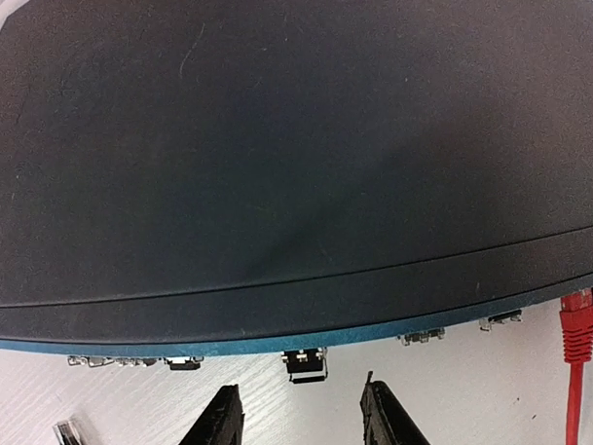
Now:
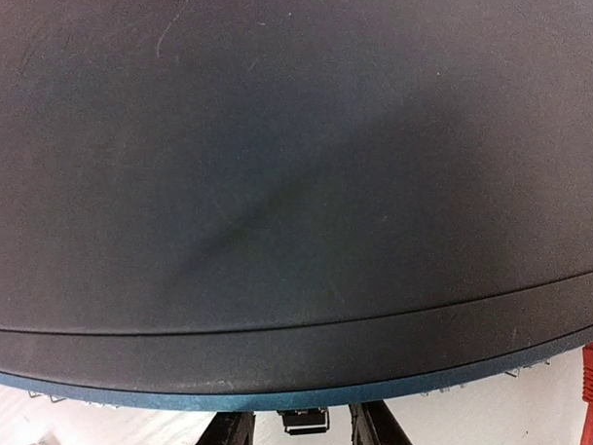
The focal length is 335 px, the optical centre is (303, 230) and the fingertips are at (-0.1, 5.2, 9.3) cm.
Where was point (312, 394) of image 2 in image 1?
[309, 337]
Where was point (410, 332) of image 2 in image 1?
[389, 284]
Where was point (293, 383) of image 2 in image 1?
[294, 327]
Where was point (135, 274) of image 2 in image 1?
[165, 247]
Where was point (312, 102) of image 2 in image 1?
[309, 110]
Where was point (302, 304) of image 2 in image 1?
[302, 263]
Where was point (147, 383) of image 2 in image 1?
[175, 335]
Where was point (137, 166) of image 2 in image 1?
[167, 163]
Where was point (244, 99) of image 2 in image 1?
[254, 110]
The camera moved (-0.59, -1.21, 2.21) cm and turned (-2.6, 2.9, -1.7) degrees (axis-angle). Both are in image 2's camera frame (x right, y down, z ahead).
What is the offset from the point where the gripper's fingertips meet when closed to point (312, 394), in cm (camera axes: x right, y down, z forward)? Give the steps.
In image 1: (309, 337)
Lens distortion: too large to triangulate
Depth by eye ≈ 7.3 cm
Right of the camera ≈ 0.2 cm
Down from the camera ≈ 3.9 cm
Offset = (right, down, depth) - fingertips = (0.2, 3.9, 7.3) - (-0.1, 5.2, 9.3) = (0.3, -1.3, -2.0) cm
Would the fingertips close on that exact spot? no
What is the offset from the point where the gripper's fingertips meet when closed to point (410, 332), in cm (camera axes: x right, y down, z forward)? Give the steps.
In image 1: (389, 284)
Lens distortion: small
Without the rotation = (389, 284) rotated by (2.6, -2.9, 1.7) degrees = (369, 270)
Shift in y = 270 - 332 = -62 px
Pixels from centre = 270 - 230 = 40 px
Depth = (focal length × move down - pixels from centre × move ahead) / shift = (335 × (-1.21) - 40 × 2.21) / (-62) = (-405.35 - 88.4) / (-62) = -493.75 / (-62) = 8.0 cm
Right of the camera ≈ 2.7 cm
Down from the camera ≈ 2.6 cm
Offset = (right, down, depth) - fingertips = (2.7, 2.6, 8.0) - (-0.1, 5.2, 9.3) = (2.8, -2.6, -1.3) cm
Would the fingertips close on that exact spot? no
